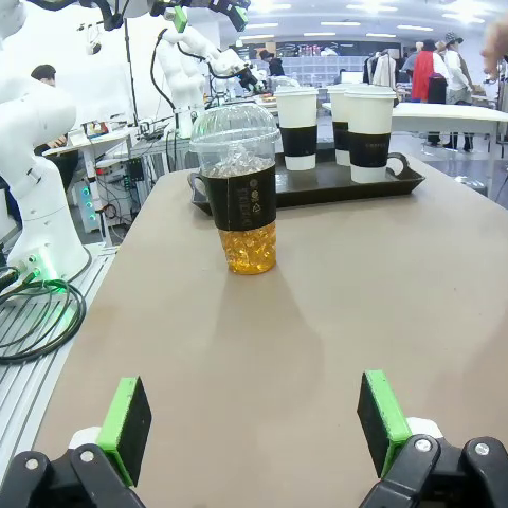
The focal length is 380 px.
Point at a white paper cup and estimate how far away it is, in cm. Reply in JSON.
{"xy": [369, 103], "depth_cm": 57.7}
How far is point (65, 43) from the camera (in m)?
2.05
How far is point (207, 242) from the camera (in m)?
0.50
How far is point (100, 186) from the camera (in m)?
2.54
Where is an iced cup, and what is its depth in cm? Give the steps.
Pixel: (235, 138)
Opposite edges: (205, 187), (275, 189)
Span in the image = sqrt((275 - 205)**2 + (189 - 187)**2) = 70 px
Physical span ~ 7.0 cm
Distance = focal length * physical span / span in the image = 380 * 7.0 / 70 = 38.0 cm
